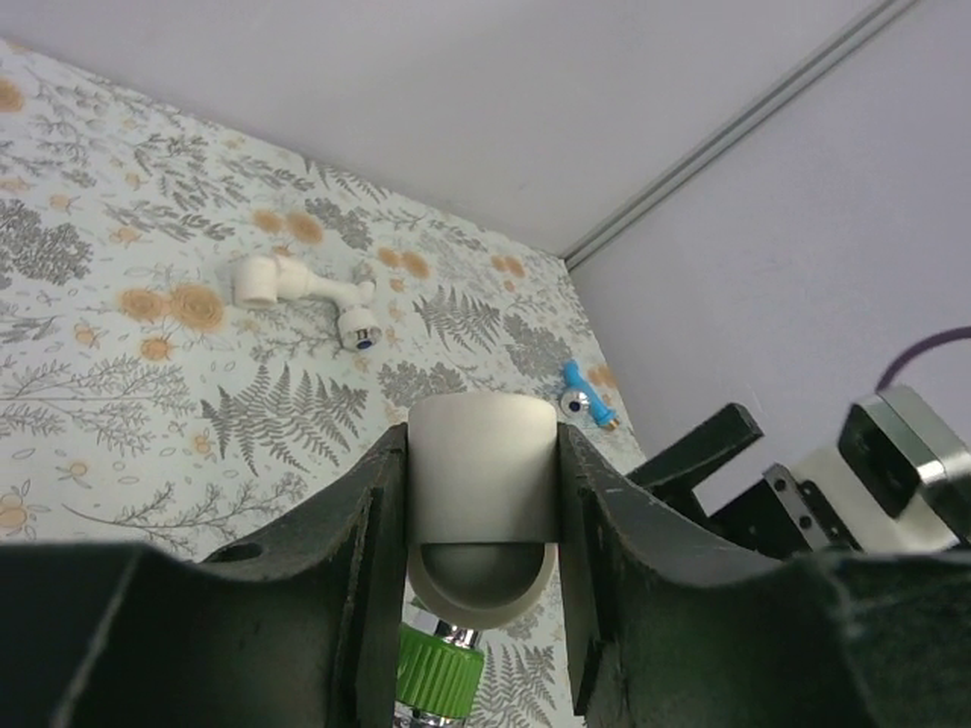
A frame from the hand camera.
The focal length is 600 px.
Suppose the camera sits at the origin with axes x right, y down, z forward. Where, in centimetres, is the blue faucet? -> (11.0, 4.2, 76.6)
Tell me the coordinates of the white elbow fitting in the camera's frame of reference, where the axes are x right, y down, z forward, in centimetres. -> (-0.2, 1.9, 12.2)
